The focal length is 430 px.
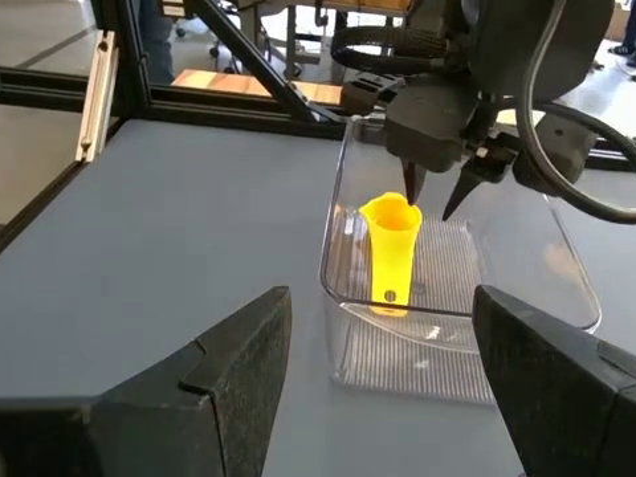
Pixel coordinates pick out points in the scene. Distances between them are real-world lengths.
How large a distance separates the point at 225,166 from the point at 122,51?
0.624ft

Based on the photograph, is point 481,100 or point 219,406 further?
point 481,100

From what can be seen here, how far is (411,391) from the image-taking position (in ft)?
0.927

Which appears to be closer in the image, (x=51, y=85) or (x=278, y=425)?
(x=278, y=425)

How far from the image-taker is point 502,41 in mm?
209

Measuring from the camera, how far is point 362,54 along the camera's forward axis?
308 millimetres

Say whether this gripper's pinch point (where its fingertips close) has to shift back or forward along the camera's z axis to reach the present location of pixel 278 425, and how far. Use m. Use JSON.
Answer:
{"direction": "forward", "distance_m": 0.154}

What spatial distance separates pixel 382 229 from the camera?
0.359m

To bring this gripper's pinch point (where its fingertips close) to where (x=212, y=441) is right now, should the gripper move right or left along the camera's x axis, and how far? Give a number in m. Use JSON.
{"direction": "left", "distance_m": 0.034}

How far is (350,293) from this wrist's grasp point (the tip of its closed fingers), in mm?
242

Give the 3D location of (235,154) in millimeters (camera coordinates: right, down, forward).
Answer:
(-97, -100, 519)

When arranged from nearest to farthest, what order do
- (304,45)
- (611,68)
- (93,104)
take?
1. (93,104)
2. (304,45)
3. (611,68)

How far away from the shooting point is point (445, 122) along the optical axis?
257 mm

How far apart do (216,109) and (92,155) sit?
0.162 metres

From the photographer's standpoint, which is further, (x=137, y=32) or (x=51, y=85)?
(x=51, y=85)

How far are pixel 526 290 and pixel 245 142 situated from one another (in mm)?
364

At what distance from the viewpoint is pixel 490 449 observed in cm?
25.3

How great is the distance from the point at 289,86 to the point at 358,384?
37.6cm

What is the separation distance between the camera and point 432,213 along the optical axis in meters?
0.439

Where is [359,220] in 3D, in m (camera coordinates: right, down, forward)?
(0.041, -0.017, 0.417)

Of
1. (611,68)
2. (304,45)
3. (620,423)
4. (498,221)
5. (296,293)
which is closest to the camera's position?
(620,423)

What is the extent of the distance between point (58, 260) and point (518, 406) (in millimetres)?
378

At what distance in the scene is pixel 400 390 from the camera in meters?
0.282

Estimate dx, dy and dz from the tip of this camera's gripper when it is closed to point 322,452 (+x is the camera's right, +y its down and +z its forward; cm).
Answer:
(-1.6, 10.6, 14.2)

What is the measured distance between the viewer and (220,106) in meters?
0.588

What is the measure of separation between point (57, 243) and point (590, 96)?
3580 millimetres

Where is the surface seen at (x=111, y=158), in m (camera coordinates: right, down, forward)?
(-0.227, -0.089, 0.495)
